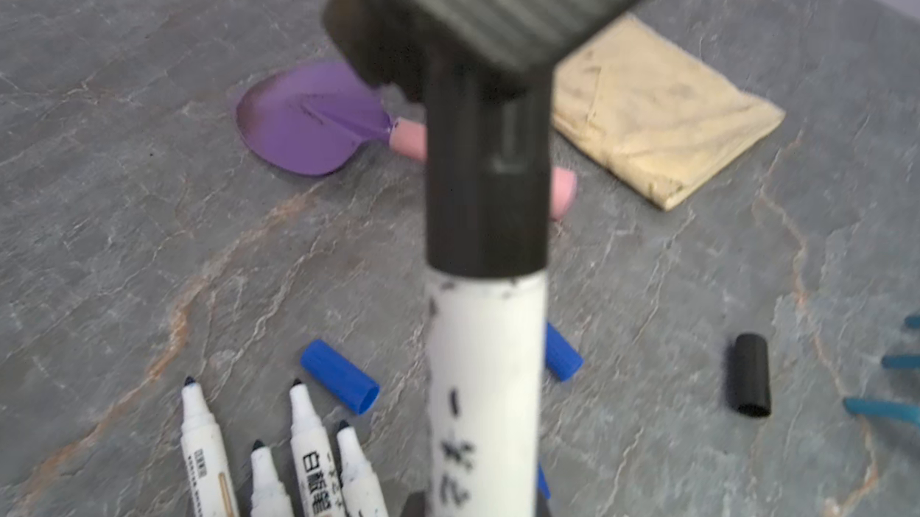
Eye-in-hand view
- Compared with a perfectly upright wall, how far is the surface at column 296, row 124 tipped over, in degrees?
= 58
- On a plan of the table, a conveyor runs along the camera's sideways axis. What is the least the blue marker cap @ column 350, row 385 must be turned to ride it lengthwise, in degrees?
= 34
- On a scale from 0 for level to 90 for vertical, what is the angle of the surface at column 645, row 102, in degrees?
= 5
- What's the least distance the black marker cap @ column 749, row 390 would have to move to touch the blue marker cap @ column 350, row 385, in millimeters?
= 155
